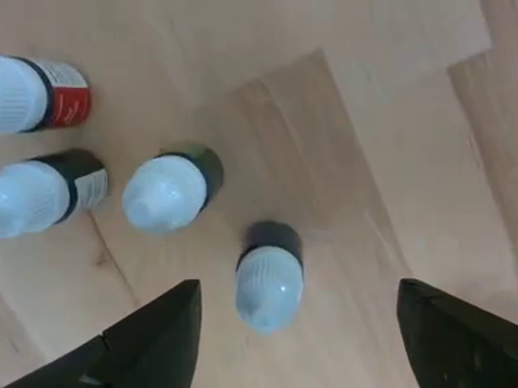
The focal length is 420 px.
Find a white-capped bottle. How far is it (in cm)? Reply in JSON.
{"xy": [0, 95], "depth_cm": 9.0}
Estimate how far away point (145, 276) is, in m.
0.144
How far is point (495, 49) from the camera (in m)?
0.117
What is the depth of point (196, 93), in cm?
12.5
